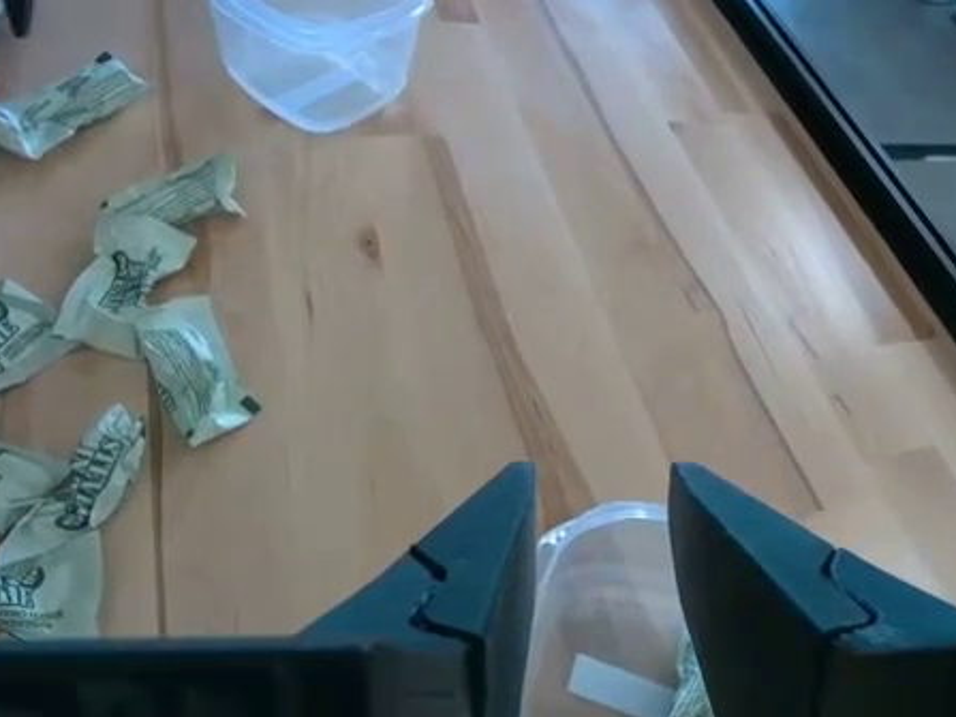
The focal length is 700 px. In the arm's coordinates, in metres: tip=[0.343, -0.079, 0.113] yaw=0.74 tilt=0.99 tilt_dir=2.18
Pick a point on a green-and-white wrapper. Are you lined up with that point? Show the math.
Green-and-white wrapper: pixel (26, 125)
Going straight down, the gripper lands at: (501, 679)
Offset right in the picture ≈ -0.198 m
Offset up in the picture ≈ 0.184 m
Picture right, in the arm's axes = (cos(yaw), sin(yaw)) = (cos(0.74), sin(0.74)) = (0.738, 0.674)
Picture up, in the arm's axes = (-sin(yaw), cos(yaw)) = (-0.674, 0.738)
Move = offset right × picture right + offset up × picture up = -0.198 × (0.738, 0.674) + 0.184 × (-0.674, 0.738) = (-0.270, 0.002) m
Goal = tip + move = (0.343, -0.079) + (-0.270, 0.002) = (0.073, -0.077) m
Length of the move = √((-0.270)² + 0.002²) = 0.270 m
Lined up (within 0.02 m)? 0.270 ≥ 0.02, so no
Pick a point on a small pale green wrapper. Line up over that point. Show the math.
Small pale green wrapper: pixel (210, 407)
Going straight down, the gripper lands at: (501, 679)
Offset right in the picture ≈ -0.102 m
Offset up in the picture ≈ 0.074 m
Picture right, in the arm's axes = (cos(yaw), sin(yaw)) = (cos(0.74), sin(0.74)) = (0.738, 0.674)
Picture up, in the arm's axes = (-sin(yaw), cos(yaw)) = (-0.674, 0.738)
Move = offset right × picture right + offset up × picture up = -0.102 × (0.738, 0.674) + 0.074 × (-0.674, 0.738) = (-0.125, -0.014) m
Goal = tip + move = (0.343, -0.079) + (-0.125, -0.014) = (0.218, -0.093) m
Length of the move = √((-0.125)² + (-0.014)²) = 0.126 m
Lined up before the move (within 0.02 m)? 0.126 ≥ 0.02, so no
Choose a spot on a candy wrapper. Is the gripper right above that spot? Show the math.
Candy wrapper: pixel (78, 506)
Going straight down, the gripper lands at: (501, 679)
Offset right in the picture ≈ -0.126 m
Offset up in the picture ≈ 0.035 m
Picture right, in the arm's axes = (cos(yaw), sin(yaw)) = (cos(0.74), sin(0.74)) = (0.738, 0.674)
Picture up, in the arm's axes = (-sin(yaw), cos(yaw)) = (-0.674, 0.738)
Move = offset right × picture right + offset up × picture up = -0.126 × (0.738, 0.674) + 0.035 × (-0.674, 0.738) = (-0.117, -0.059) m
Goal = tip + move = (0.343, -0.079) + (-0.117, -0.059) = (0.226, -0.138) m
Length of the move = √((-0.117)² + (-0.059)²) = 0.131 m
Lined up (within 0.02 m)? 0.131 ≥ 0.02, so no
